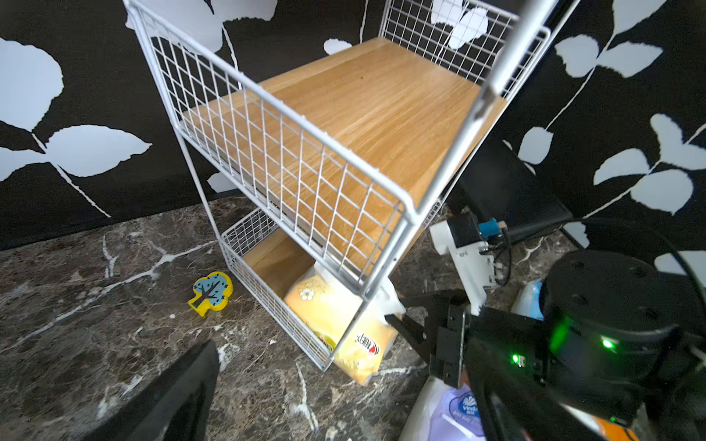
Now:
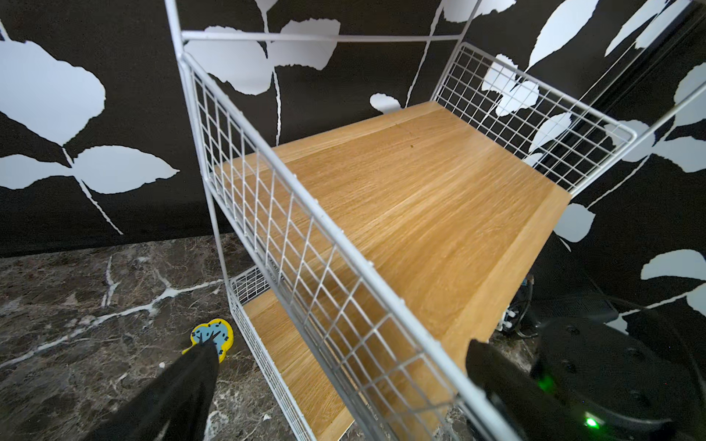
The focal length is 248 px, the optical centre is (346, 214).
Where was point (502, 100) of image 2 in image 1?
[453, 32]
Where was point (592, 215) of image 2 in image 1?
[551, 135]
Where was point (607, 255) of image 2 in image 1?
[565, 169]
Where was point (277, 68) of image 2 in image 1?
[226, 24]
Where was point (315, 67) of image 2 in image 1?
[263, 18]
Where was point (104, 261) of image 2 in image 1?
[98, 241]
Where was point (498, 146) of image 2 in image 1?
[442, 68]
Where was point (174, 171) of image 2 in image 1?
[147, 145]
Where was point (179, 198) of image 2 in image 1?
[157, 173]
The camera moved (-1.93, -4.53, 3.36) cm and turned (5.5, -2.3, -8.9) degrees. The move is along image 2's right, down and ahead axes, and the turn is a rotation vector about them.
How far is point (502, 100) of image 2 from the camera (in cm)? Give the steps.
Match in image 1: (453, 32)
Lens distortion: small, but non-square pixels can throw off triangulation
Depth ≈ 44.2 cm
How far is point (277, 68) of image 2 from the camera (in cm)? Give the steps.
Match in image 1: (226, 24)
Lens distortion: small, but non-square pixels can throw off triangulation
Depth ≈ 29.4 cm
